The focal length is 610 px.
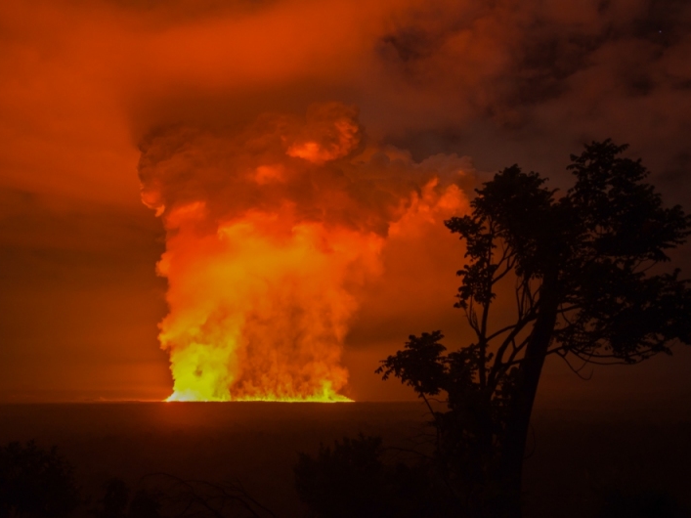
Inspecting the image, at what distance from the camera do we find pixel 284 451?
50.5 metres

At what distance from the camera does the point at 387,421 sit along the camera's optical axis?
6817cm

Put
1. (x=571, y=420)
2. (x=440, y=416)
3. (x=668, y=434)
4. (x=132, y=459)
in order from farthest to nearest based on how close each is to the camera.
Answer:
(x=571, y=420)
(x=668, y=434)
(x=132, y=459)
(x=440, y=416)

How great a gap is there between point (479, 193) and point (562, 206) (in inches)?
83.7

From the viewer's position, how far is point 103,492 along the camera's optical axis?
3501 cm

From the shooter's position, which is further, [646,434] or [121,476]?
[646,434]

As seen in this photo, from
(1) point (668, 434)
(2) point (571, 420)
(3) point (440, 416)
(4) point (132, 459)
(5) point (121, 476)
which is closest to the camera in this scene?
(3) point (440, 416)

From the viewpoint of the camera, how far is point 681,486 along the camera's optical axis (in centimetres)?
3573

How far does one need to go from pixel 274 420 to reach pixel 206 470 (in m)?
22.6

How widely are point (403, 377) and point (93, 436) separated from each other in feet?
166

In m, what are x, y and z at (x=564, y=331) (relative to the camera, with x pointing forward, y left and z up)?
(16.31, -5.79, -1.93)

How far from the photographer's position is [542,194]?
16.0m

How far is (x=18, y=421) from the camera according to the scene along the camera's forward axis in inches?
2944

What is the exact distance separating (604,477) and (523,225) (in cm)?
2886

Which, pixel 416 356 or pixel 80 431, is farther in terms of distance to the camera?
pixel 80 431

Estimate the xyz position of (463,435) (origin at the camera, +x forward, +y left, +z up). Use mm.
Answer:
(14850, -2852, -4258)

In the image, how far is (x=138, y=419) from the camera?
228ft

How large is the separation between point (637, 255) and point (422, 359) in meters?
5.98

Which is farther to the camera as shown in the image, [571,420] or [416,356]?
[571,420]

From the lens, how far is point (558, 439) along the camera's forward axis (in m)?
57.6

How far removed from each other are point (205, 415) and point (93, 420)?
47.8 ft

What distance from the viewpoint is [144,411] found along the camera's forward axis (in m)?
78.1

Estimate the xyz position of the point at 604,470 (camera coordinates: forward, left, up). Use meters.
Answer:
(43.91, -18.43, -15.06)
